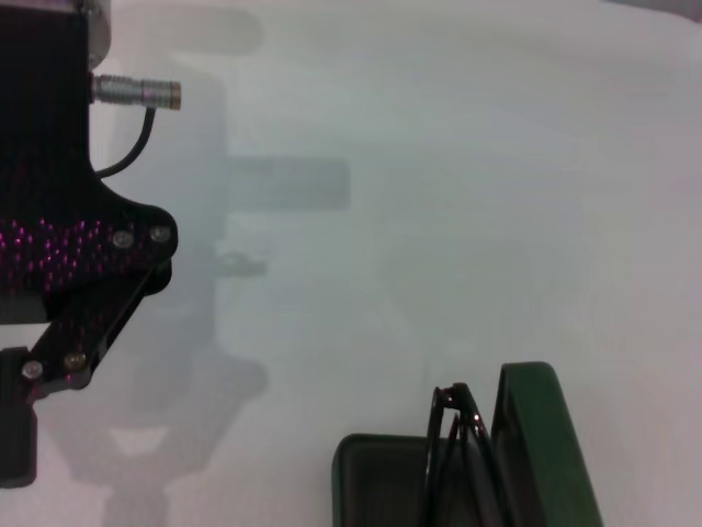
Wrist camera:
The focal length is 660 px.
1. Hey, which is nearer the camera, the surface at column 124, row 66 or the surface at column 146, row 171?
The surface at column 146, row 171
2. Taking depth into account, what's the distance between the surface at column 124, row 66 and the surface at column 414, row 365 (cm)?
27.0 cm
3. Depth reading at the surface at column 150, row 76 (cm)?
43.0 cm
4. Is the surface at column 634, row 347 farther from the camera than the surface at column 659, row 174?
No
